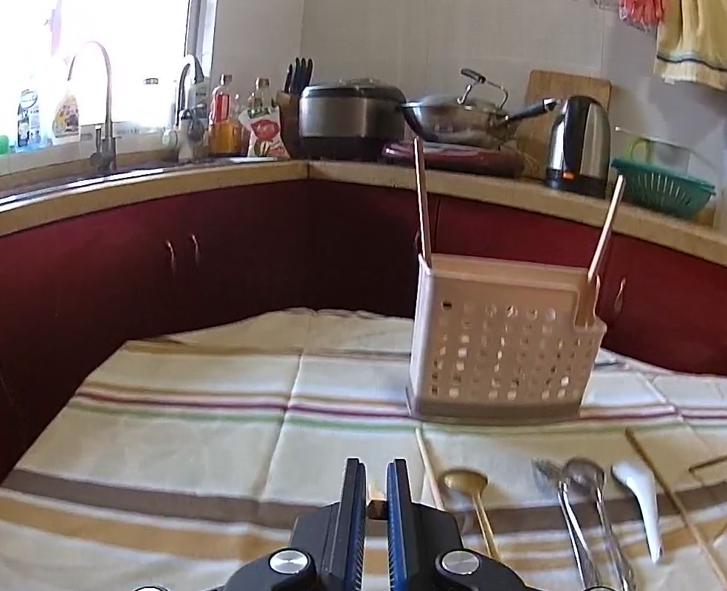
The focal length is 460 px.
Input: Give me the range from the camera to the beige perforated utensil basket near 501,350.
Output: 389 mm
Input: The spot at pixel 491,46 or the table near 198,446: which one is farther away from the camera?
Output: the spot at pixel 491,46
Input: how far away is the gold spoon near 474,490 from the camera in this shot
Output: 323 mm
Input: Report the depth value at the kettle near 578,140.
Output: 862 mm
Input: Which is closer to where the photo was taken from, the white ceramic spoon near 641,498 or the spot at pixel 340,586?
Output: the spot at pixel 340,586
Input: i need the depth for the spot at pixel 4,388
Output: 562 mm
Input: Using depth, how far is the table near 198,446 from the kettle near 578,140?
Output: 911 mm
